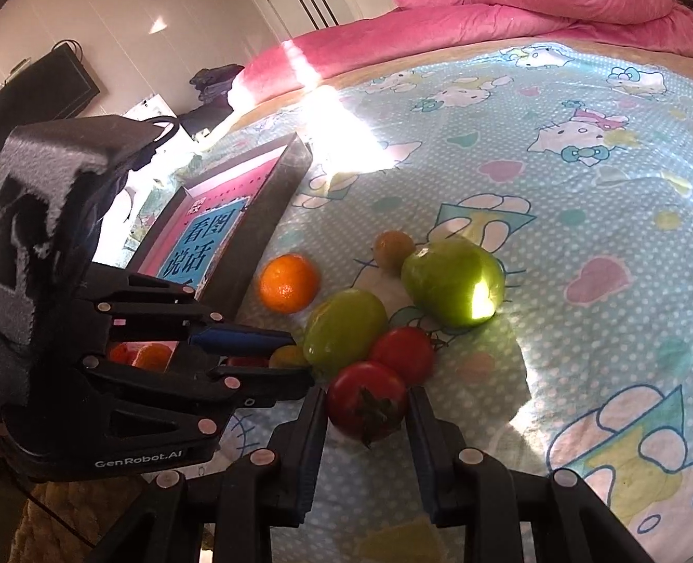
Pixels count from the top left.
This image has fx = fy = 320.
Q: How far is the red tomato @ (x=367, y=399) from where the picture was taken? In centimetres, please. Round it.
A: It's roughly 10 cm from the lens.
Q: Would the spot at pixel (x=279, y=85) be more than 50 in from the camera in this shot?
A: No
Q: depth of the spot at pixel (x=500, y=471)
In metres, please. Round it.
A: 0.06 m.
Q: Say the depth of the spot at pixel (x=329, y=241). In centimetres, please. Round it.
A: Around 24 cm.
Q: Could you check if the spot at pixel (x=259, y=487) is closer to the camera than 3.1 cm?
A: No
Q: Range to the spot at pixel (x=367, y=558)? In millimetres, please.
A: Roughly 95 mm from the viewpoint.
